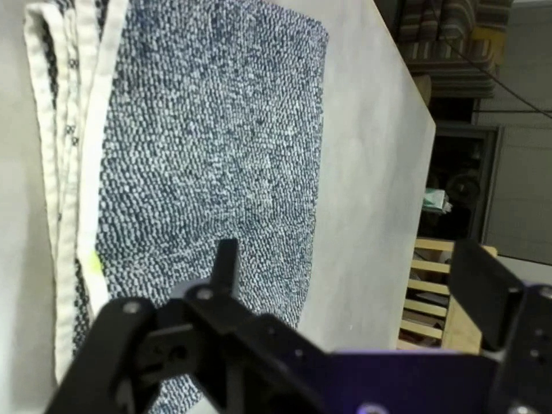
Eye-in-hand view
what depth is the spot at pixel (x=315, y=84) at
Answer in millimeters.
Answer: approx. 373 mm
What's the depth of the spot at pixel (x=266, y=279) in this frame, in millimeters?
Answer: approx. 339 mm
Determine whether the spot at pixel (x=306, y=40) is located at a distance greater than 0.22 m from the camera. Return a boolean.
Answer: true
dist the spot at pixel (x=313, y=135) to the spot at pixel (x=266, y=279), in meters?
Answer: approx. 0.14 m
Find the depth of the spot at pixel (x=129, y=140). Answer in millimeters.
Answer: approx. 208 mm
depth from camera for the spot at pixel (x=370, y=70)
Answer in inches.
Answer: approx. 19 in
